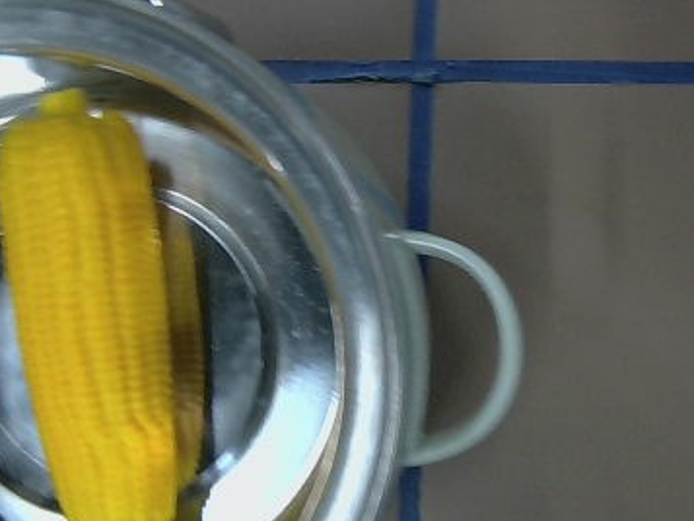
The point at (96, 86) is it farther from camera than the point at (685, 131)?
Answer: No.
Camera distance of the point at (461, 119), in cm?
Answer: 39.1
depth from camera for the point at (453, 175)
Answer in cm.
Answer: 39.1
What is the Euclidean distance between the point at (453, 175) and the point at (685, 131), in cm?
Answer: 10.2
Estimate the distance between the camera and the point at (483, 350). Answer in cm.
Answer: 39.1
